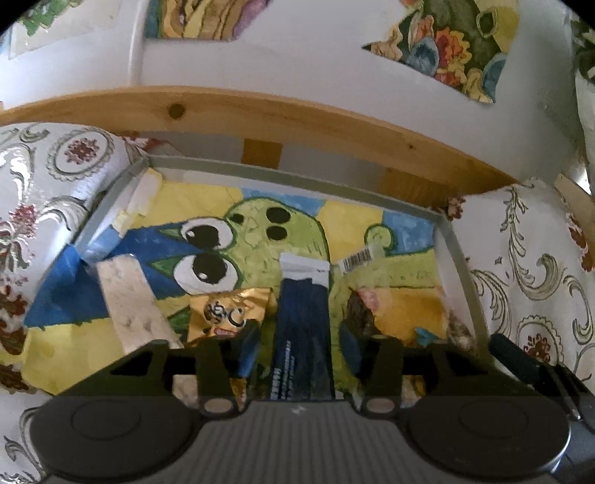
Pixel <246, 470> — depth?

4.0 centimeters

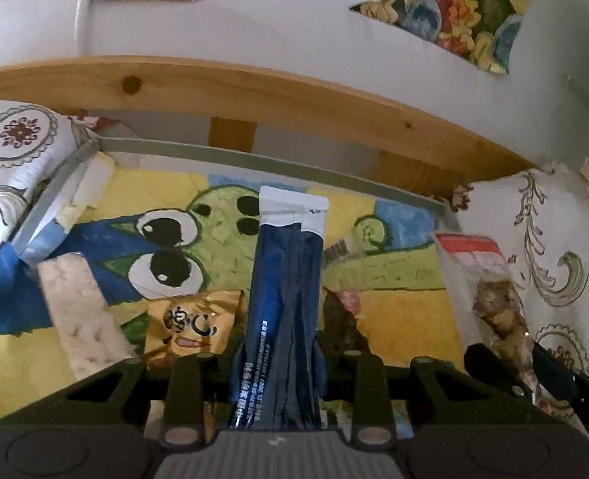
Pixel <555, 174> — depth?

27.8 centimeters

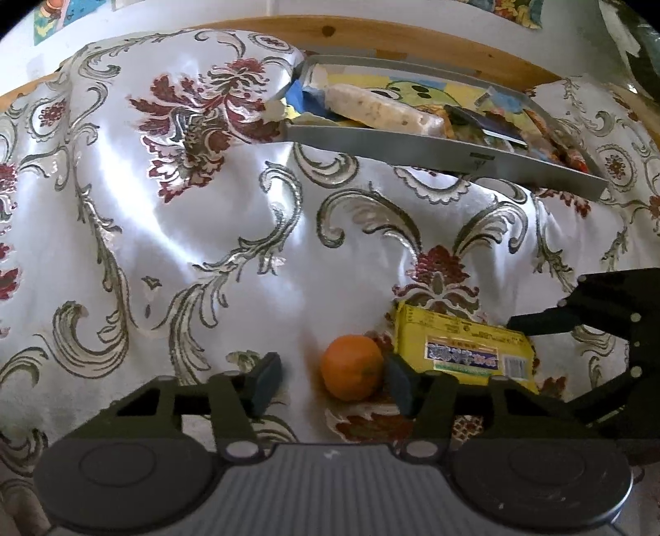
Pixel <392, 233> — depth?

20.4 centimeters

